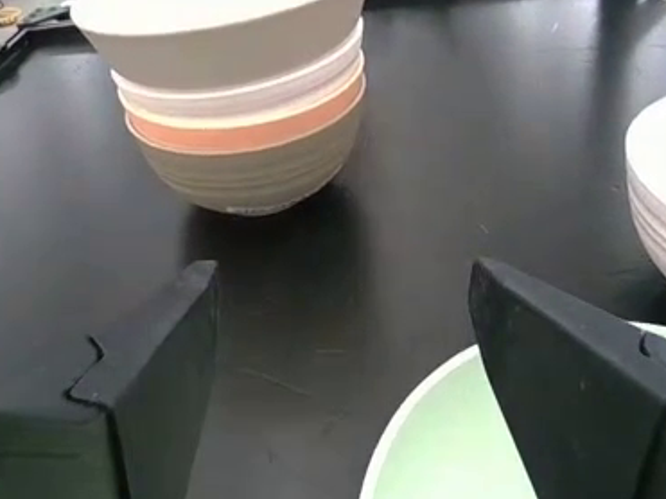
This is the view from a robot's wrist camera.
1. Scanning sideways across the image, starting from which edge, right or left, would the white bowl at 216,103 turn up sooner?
Left.
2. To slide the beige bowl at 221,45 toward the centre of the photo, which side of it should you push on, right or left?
Left.
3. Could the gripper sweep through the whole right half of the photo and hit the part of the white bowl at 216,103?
No.
